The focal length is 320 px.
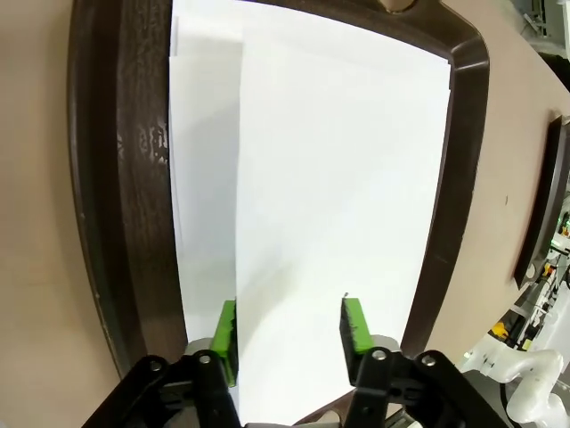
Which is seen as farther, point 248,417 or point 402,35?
point 248,417

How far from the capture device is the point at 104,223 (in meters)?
0.128

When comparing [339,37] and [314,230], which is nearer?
[339,37]

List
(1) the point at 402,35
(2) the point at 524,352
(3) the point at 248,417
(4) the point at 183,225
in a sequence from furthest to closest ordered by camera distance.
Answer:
1. (2) the point at 524,352
2. (3) the point at 248,417
3. (1) the point at 402,35
4. (4) the point at 183,225

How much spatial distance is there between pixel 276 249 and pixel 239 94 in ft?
0.293

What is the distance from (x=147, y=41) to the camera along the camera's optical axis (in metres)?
0.113

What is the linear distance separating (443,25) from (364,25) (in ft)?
0.246

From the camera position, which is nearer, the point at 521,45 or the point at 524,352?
the point at 521,45

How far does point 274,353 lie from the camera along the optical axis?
218 mm

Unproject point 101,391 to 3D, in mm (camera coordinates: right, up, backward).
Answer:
(-114, -111, -157)

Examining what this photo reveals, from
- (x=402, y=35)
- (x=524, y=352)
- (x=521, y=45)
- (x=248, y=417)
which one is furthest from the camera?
(x=524, y=352)

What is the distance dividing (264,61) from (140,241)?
104 mm

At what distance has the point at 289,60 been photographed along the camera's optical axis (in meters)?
0.150

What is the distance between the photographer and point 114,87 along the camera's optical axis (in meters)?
0.113

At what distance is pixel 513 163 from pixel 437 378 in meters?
0.422

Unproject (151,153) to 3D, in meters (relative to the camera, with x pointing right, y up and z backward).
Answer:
(-0.058, 0.027, -0.132)

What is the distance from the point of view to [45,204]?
117 millimetres

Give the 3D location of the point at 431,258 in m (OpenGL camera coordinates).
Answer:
(0.142, -0.041, -0.283)

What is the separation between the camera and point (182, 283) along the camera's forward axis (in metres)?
0.161

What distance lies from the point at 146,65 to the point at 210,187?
6.5cm

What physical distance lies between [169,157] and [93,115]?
0.131 ft

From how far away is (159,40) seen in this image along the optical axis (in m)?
0.116

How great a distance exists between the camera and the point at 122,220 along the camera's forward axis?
13.3cm
